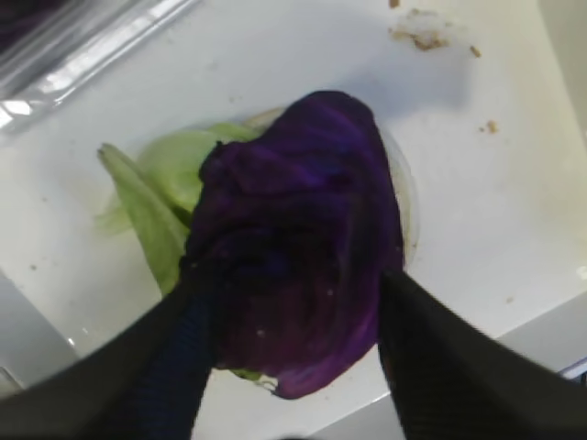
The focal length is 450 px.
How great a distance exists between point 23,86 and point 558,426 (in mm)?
178

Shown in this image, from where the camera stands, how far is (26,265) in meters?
0.184

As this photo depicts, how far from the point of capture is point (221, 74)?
0.541 feet

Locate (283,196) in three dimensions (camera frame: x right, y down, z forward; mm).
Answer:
(-3, -1, 130)

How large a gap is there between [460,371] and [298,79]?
12.3 cm

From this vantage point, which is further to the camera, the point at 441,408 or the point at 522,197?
the point at 522,197

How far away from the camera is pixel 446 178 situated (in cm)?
18.7

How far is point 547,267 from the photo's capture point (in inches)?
8.11

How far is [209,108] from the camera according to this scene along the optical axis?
16.8 cm

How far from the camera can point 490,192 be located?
0.626 feet

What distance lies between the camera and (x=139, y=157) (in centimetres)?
17.2

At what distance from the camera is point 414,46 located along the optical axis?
168mm

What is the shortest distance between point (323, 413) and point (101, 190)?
0.488 feet

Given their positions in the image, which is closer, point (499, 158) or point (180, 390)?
point (180, 390)

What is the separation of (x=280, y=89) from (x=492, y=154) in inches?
3.58

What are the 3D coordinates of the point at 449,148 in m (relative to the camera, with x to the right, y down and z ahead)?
(0.063, -0.021, 0.183)

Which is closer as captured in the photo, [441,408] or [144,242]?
[441,408]
